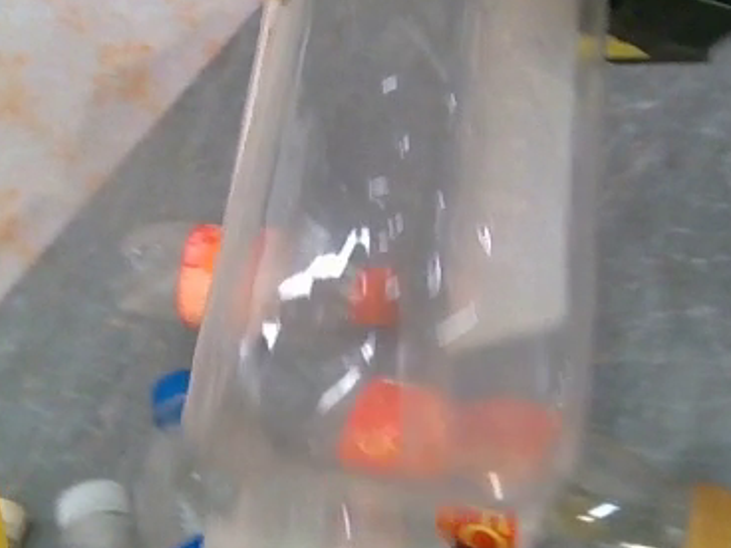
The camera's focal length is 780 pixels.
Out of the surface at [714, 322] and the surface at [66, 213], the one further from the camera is the surface at [66, 213].
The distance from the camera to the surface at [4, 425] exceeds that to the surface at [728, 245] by 121 millimetres.
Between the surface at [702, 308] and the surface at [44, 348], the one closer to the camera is the surface at [702, 308].
